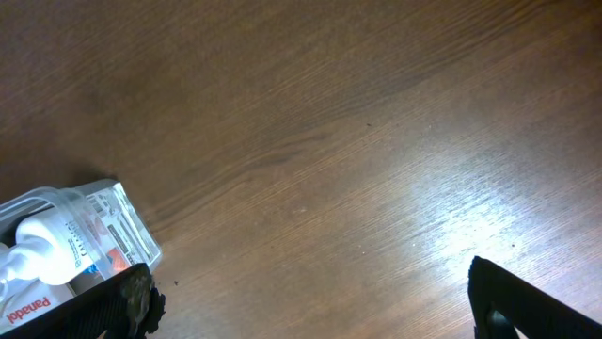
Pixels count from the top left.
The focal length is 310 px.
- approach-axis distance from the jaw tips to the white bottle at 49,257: 12 cm.
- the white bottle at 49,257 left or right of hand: Left.
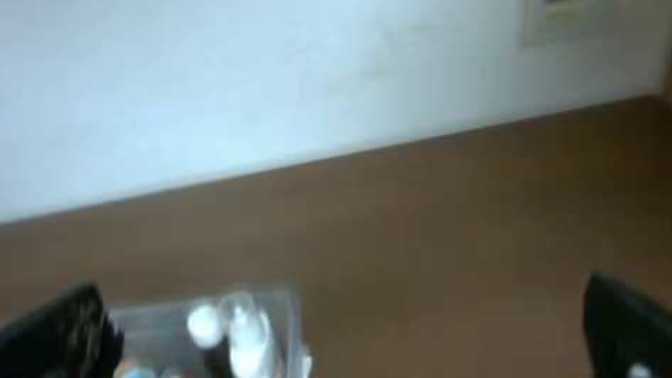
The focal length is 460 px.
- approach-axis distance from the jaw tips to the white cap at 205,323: 22 cm.
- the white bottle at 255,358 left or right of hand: Left.
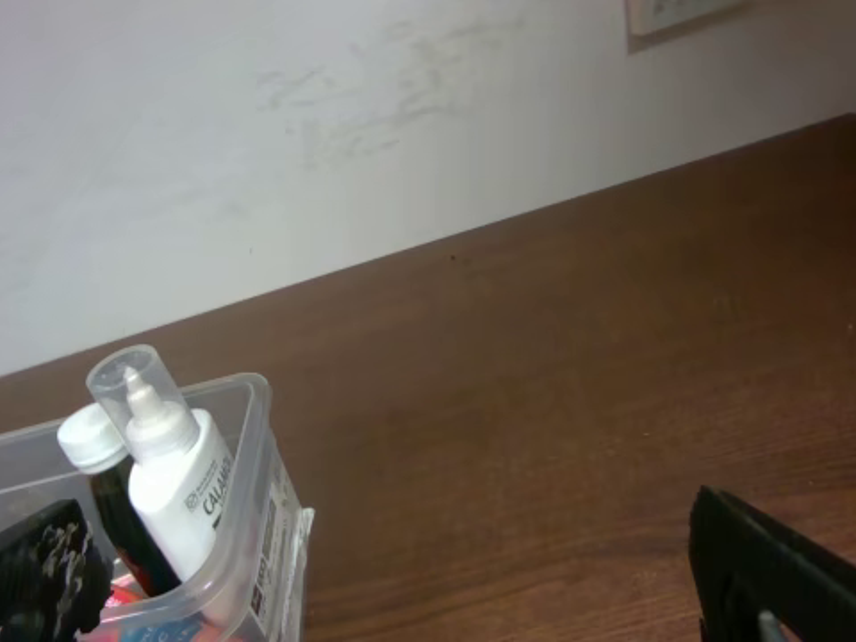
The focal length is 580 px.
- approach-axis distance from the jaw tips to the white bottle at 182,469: 12 cm.
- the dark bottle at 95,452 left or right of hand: Left.
